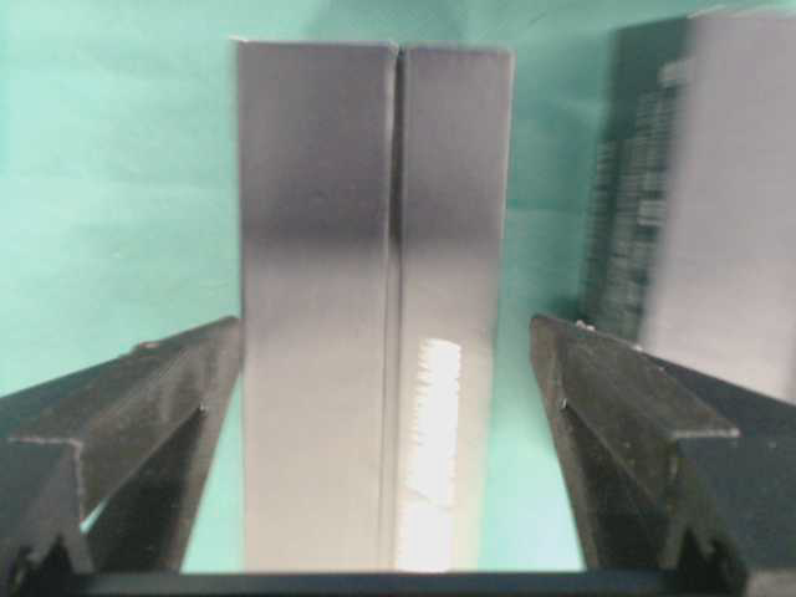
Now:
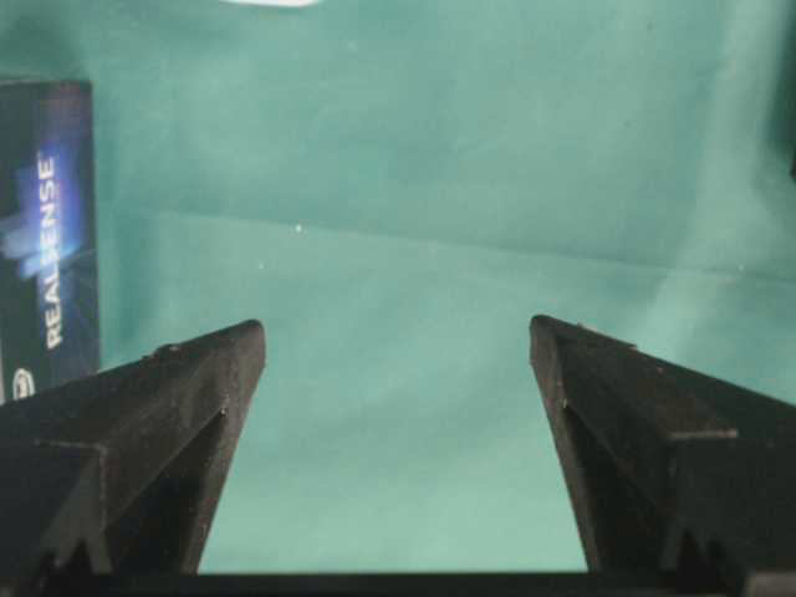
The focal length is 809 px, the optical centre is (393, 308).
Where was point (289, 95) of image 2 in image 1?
out of view
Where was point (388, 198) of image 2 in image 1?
out of view
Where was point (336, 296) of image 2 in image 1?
out of view
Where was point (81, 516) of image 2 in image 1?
on the gripper
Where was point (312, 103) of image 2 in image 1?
out of view
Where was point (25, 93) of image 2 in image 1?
out of view
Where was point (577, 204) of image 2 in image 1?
out of view
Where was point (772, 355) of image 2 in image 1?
out of view
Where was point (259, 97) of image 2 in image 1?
out of view
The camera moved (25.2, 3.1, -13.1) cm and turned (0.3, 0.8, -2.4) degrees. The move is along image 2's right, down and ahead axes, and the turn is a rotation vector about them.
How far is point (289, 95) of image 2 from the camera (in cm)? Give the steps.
In image 1: out of view, so can't triangulate
Estimated depth ~ 36.2 cm
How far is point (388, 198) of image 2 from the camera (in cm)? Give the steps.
In image 1: out of view, so can't triangulate
Estimated depth ~ 37.0 cm
